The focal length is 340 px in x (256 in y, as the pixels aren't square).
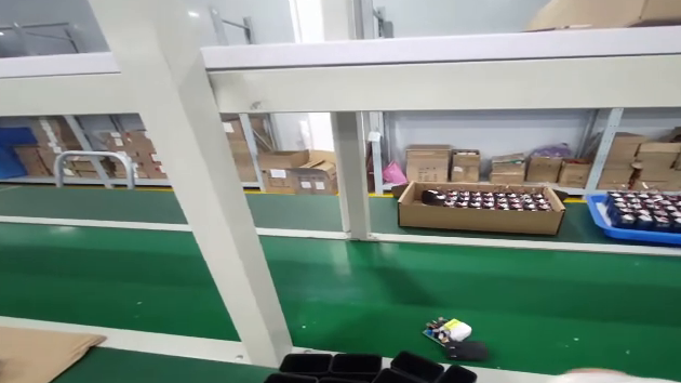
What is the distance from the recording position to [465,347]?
39.5 centimetres

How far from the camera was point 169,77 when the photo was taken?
27.6 cm

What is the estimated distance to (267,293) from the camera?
379mm

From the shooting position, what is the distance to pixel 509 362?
37.1 cm

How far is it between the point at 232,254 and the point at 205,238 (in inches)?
1.24

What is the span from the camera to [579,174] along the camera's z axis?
9.620 ft

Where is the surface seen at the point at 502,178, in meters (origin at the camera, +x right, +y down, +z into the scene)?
(1.471, -0.156, 2.935)

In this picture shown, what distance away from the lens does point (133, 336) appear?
0.52 metres

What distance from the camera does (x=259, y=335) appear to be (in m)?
0.39

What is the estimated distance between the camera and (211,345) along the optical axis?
0.47m

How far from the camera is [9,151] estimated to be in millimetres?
4649

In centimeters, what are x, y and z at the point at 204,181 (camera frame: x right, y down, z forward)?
(-10.9, -0.8, 30.7)

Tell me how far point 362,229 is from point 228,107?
1.832 ft

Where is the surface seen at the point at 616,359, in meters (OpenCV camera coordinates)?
(0.357, 0.288, 0.352)
